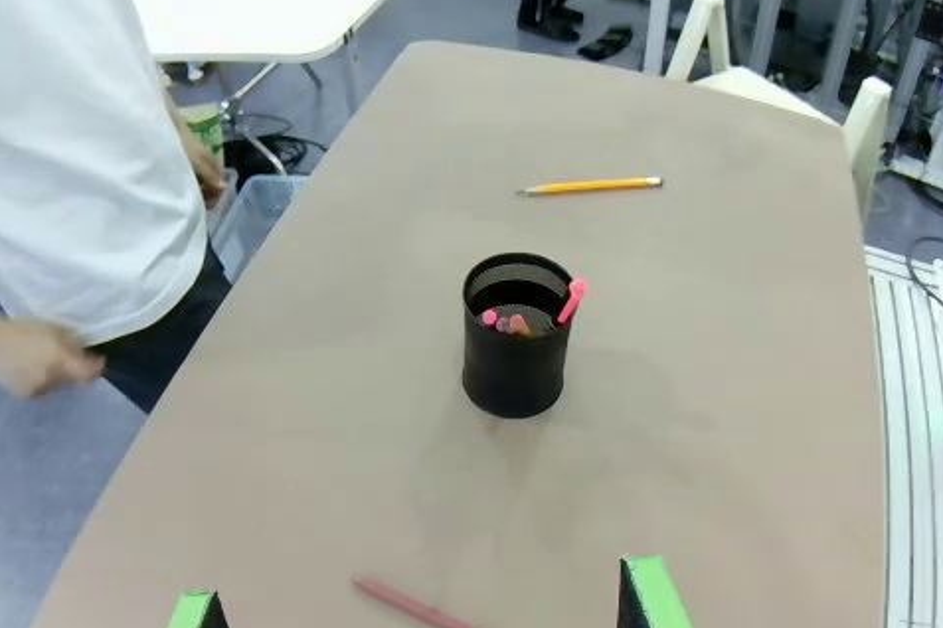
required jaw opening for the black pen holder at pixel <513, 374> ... 7.3 cm
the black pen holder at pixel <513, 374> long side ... 12.5 cm
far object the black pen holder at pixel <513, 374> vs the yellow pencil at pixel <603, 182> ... The yellow pencil
